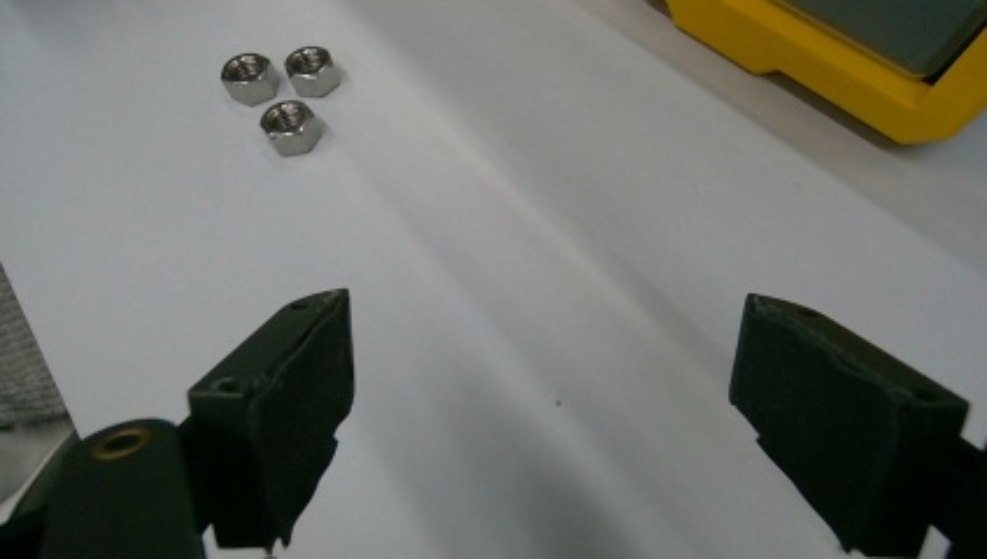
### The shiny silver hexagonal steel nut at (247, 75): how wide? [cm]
2.1cm

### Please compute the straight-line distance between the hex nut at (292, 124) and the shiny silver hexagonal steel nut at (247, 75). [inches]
1.6in

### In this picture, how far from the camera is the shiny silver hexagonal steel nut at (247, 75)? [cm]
23.8cm

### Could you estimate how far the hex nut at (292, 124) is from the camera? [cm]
22.6cm

